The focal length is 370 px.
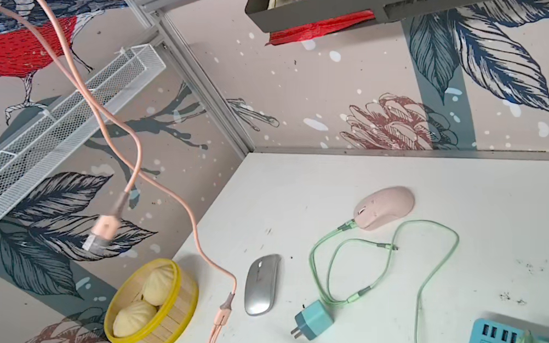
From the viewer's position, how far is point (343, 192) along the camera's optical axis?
74.8cm

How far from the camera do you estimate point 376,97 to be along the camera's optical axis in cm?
72.6

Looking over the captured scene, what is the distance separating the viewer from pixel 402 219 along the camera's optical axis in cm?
62.4

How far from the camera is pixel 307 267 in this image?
0.668 meters

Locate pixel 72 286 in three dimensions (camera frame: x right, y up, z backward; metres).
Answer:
(-0.397, -0.219, -0.820)

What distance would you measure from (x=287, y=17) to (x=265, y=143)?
57.4cm

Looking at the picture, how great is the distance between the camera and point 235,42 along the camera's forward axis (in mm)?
840

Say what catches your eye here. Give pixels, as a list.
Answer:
- green cable (439, 266)
- pink cable (67, 41)

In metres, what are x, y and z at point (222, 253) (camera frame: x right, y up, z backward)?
(-0.104, -0.165, -0.816)

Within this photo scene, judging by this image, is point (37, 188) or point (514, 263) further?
point (37, 188)

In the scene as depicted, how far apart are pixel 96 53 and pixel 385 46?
0.592 metres

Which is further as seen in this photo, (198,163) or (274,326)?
(198,163)

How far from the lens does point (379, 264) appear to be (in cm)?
58.8

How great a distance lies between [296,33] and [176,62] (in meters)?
0.509

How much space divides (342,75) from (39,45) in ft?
1.869

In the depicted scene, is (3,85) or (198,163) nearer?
(3,85)

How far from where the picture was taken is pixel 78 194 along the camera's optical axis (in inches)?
32.40

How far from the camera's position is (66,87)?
0.801m
